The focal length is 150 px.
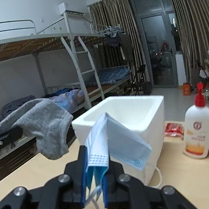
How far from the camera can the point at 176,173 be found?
0.989ft

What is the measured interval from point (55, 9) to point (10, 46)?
6.936 ft

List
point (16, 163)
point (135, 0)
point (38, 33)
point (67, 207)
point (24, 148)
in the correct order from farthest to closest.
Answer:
point (135, 0), point (38, 33), point (24, 148), point (16, 163), point (67, 207)

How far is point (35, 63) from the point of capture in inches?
97.59

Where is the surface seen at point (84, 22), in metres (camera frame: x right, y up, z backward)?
(-0.519, 2.354, -3.653)

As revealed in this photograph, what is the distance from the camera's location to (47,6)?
2.606 metres

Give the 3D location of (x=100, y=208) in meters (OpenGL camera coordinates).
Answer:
(-0.004, -0.220, -0.255)

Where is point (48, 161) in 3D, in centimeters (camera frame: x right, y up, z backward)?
(-18.9, -19.4, -45.1)

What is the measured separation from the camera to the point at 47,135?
0.625ft

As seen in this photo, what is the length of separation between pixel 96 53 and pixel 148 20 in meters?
1.748

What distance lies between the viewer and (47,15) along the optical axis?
2635 mm

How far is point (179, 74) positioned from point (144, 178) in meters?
3.688

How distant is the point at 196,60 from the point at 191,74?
1.698 feet

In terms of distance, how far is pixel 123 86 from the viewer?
355.6 centimetres

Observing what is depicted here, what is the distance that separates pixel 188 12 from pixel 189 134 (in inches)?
142.85

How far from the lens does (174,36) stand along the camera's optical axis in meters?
3.102

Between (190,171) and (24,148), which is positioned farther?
(24,148)

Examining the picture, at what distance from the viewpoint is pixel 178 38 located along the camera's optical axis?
307.1 cm

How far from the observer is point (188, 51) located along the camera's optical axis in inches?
112.31

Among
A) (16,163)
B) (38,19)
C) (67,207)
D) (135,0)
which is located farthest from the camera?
(135,0)

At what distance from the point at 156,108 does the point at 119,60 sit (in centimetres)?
382.2

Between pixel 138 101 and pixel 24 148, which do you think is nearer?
pixel 138 101

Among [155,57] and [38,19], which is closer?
[38,19]
